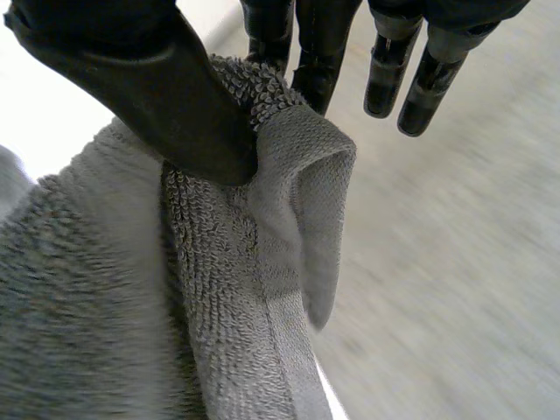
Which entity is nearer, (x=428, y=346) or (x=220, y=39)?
(x=428, y=346)

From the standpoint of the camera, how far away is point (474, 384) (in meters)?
0.500

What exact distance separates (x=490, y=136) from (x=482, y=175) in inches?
2.58

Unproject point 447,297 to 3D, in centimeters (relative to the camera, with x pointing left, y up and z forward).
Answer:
(-26.8, -14.1, 53.8)

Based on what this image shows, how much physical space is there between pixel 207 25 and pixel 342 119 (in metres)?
0.444

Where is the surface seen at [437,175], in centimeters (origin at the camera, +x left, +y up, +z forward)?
(-27.1, 5.4, 58.2)

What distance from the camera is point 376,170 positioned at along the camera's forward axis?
631mm

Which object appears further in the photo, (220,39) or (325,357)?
(220,39)

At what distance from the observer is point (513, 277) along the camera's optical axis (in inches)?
19.87

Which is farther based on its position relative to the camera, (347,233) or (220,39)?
(220,39)

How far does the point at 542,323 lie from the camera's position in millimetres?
479

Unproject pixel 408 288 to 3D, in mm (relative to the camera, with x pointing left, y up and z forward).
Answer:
(-216, -134, 567)

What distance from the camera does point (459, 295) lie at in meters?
0.531

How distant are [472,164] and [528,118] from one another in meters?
0.105

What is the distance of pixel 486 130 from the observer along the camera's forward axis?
1.838 feet

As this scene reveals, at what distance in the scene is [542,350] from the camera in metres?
0.473

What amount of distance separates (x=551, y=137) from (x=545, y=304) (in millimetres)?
247

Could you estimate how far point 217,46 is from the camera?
886 mm

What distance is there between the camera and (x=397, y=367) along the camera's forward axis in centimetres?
54.9

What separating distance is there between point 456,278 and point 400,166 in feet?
0.683

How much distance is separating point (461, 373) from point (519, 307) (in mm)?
128
